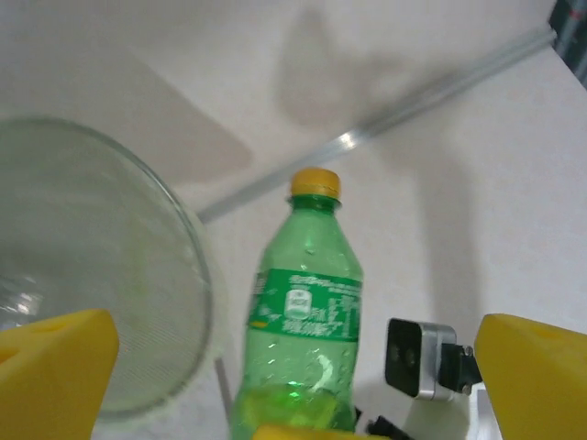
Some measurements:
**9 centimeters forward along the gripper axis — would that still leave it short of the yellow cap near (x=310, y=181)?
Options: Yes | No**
Yes

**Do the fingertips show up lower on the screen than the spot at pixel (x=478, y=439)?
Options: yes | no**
no

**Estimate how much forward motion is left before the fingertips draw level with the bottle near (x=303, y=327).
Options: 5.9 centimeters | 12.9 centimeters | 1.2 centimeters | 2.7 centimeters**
5.9 centimeters

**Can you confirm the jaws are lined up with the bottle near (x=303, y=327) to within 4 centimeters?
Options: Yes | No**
No

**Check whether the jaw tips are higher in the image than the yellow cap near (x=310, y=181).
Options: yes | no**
no

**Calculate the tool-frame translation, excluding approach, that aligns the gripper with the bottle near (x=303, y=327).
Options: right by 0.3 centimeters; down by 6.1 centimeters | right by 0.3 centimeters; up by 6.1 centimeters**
right by 0.3 centimeters; down by 6.1 centimeters

